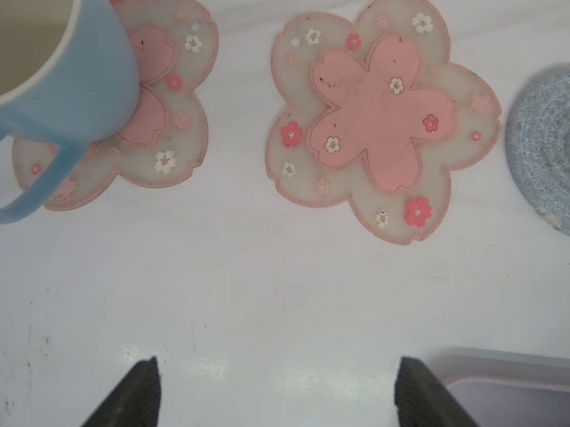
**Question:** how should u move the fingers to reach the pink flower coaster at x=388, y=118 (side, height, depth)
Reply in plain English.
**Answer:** Approximately 7.0 cm to the right, 0.4 cm up and 17.0 cm forward.

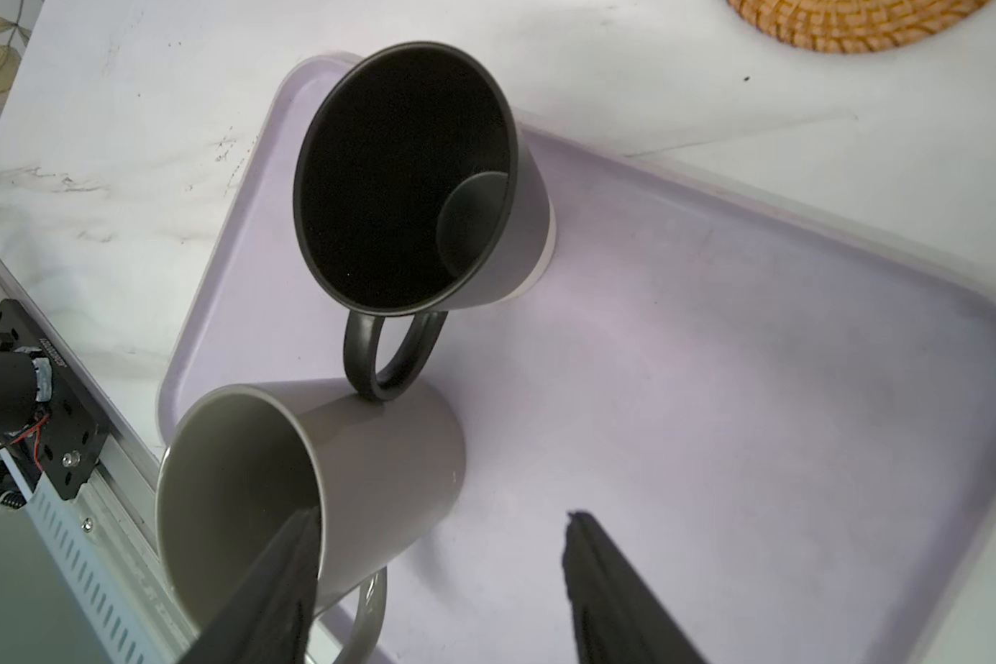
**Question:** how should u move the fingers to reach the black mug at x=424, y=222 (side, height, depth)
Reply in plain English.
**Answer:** Approximately 1.0 cm to the left, 0.0 cm up and 16.9 cm forward.

